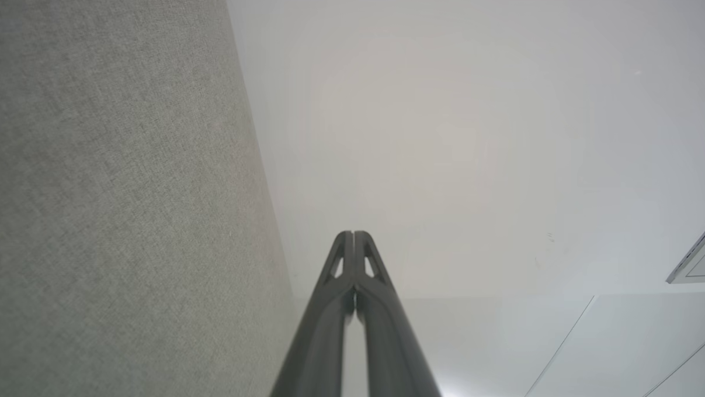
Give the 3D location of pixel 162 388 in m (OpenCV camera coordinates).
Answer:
(-0.127, 0.128, 0.191)

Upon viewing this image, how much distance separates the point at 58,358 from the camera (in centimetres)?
12.5

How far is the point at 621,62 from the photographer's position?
37.9 cm

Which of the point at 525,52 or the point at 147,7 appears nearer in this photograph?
the point at 147,7

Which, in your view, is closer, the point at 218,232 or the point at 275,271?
the point at 218,232

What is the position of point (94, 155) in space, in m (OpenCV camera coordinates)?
(-0.130, -0.022, 0.142)

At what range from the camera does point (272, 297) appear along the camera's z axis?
0.41 metres

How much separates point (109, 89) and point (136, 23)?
5.0cm

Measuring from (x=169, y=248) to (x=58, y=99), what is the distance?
106 millimetres

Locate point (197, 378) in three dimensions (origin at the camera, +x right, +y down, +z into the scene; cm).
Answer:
(-12.3, 14.3, 22.8)

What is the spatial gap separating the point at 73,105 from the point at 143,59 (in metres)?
0.06

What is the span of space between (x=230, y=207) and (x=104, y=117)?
0.15 m

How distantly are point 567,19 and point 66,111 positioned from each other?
0.53m

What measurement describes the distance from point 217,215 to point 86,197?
12.1cm

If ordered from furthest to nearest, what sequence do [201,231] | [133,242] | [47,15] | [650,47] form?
[650,47] > [201,231] > [133,242] > [47,15]

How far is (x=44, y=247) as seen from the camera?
0.12 meters

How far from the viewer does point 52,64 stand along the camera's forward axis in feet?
0.39

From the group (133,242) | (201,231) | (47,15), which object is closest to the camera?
(47,15)

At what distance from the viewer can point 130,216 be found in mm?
163

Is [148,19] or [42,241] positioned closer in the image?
[42,241]

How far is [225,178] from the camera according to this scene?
272 mm

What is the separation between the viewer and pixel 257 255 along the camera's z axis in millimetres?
354

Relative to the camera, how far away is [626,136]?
0.45m
